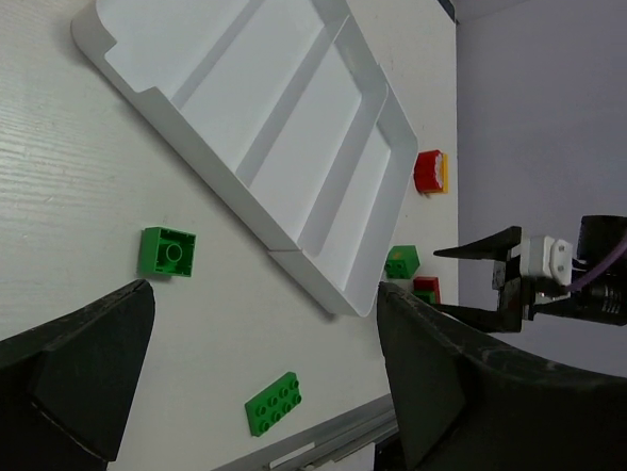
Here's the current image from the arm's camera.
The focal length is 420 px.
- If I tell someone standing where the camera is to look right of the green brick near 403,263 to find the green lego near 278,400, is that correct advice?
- No.
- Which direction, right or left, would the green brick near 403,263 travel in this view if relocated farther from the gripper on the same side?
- Right.
